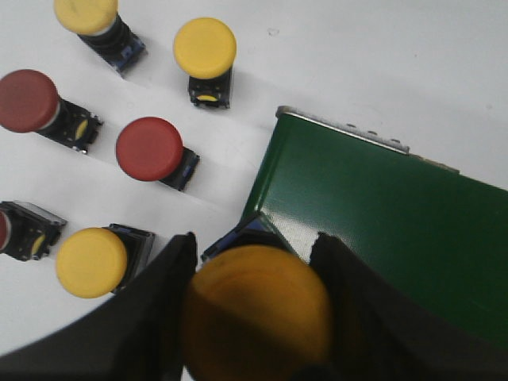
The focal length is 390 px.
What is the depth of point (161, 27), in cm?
31.5
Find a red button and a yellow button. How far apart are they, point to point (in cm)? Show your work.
Red button: at (148, 144), depth ≈ 22.5 cm
Yellow button: at (205, 43), depth ≈ 23.4 cm
Offset across the image ≈ 6.9 cm
Depth offset = 23.4 - 22.5 = 0.9 cm
Distance = √(offset across the image² + depth offset²) = √(6.9² + 0.9²) = 7.0 cm
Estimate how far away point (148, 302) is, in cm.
8.0
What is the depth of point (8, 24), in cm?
31.3
